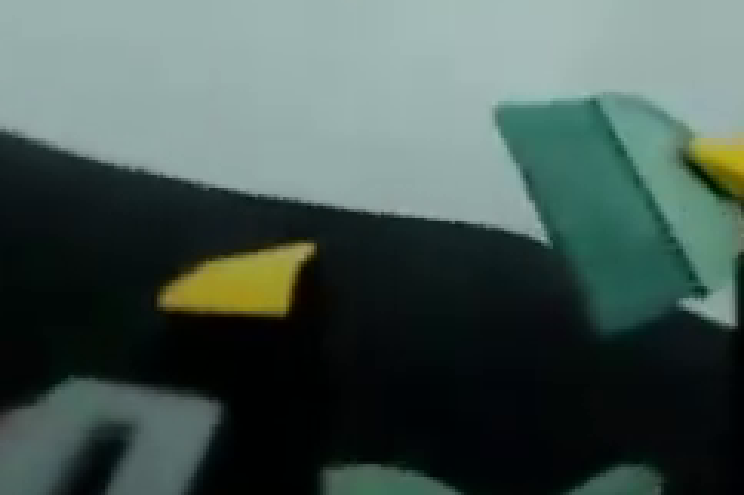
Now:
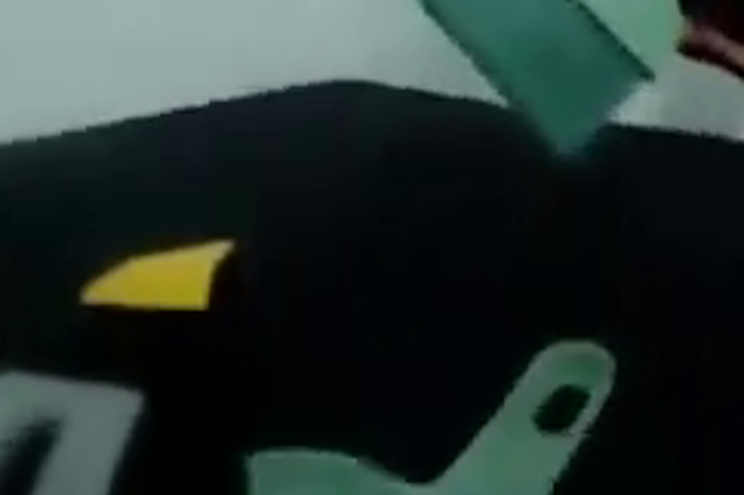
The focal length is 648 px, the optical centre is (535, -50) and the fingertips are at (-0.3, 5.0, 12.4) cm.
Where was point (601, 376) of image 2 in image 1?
out of view
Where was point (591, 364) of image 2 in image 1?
[643, 486]
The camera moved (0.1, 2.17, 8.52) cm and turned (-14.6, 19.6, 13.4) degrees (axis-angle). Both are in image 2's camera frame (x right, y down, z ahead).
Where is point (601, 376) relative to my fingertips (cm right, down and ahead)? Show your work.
Match in image 1: out of view, so can't triangulate
Depth by eye ≈ 17.9 cm
Right of the camera ≈ 2.2 cm
Down from the camera ≈ 14.0 cm
Offset = (right, down, depth) - fingertips = (2.2, 14.0, 17.9) - (-0.3, 5.0, 12.4) = (2.5, 9.0, 5.5) cm
Between the fingers? no
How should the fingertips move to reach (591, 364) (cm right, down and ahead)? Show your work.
Match in image 1: (643, 486)
Lens distortion: too large to triangulate
Depth by eye ≈ 18.1 cm
Right of the camera ≈ 1.8 cm
Down from the camera ≈ 13.6 cm
Offset = (right, down, depth) - fingertips = (1.8, 13.6, 18.1) - (-0.3, 5.0, 12.4) = (2.1, 8.6, 5.7) cm
Between the fingers? no
